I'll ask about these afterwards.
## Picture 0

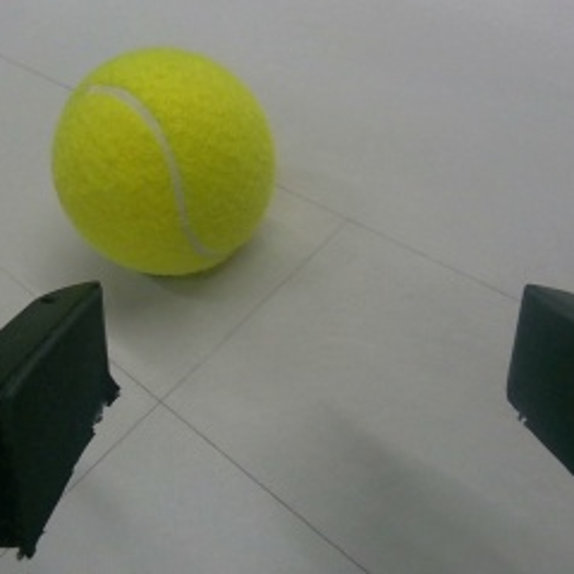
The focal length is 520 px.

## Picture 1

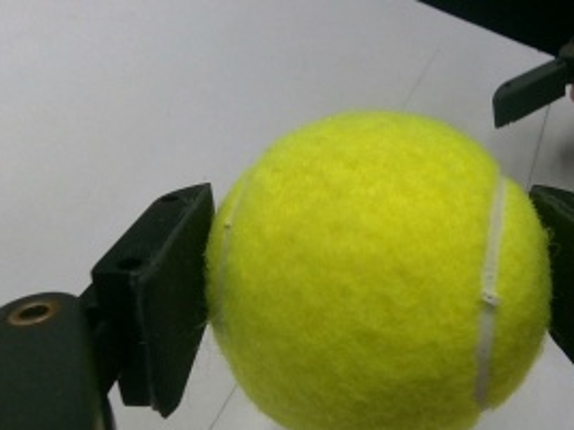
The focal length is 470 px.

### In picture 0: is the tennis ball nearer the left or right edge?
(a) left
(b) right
a

